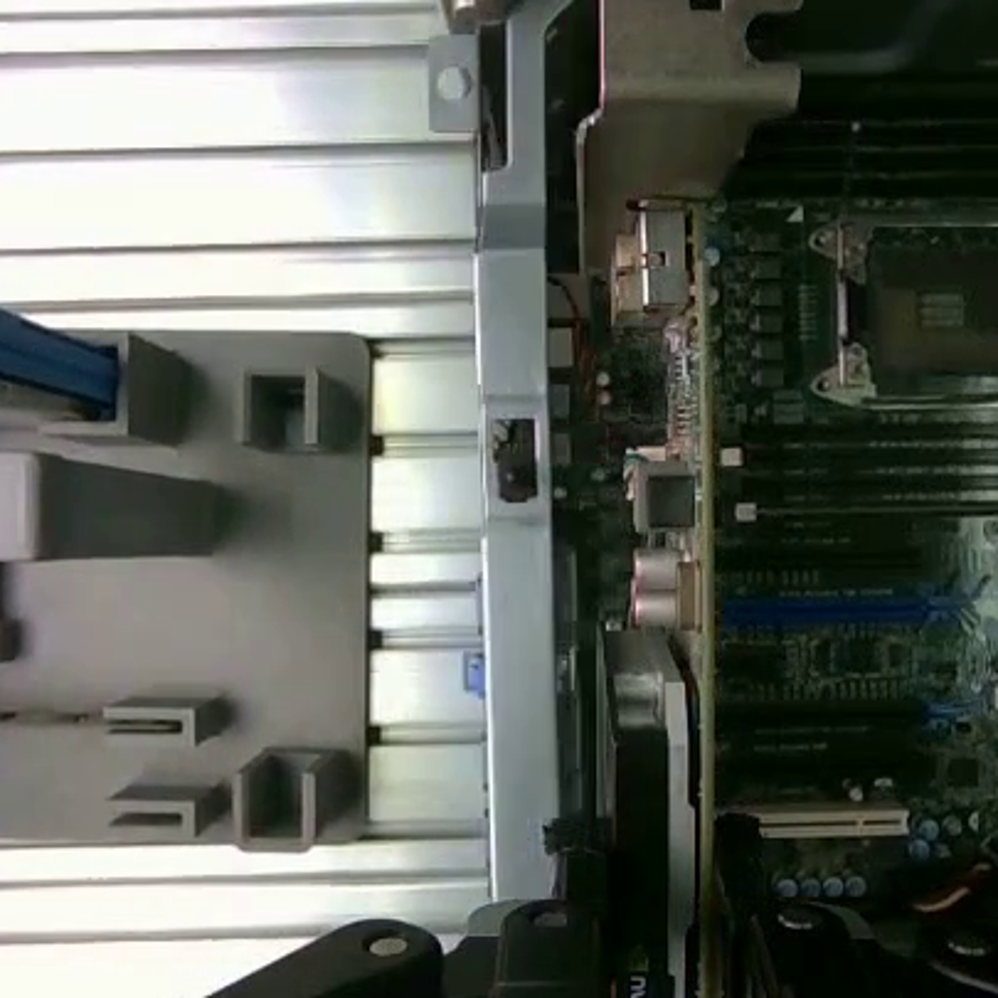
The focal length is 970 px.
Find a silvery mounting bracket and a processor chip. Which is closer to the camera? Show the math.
Silvery mounting bracket: pixel (686, 92), depth ≈ 12.4 cm
Processor chip: pixel (947, 314), depth ≈ 37.7 cm
Depths: 12.4 < 37.7
Answer: silvery mounting bracket
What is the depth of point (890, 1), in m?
0.329
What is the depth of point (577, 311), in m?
0.349
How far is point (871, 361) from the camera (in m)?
0.376
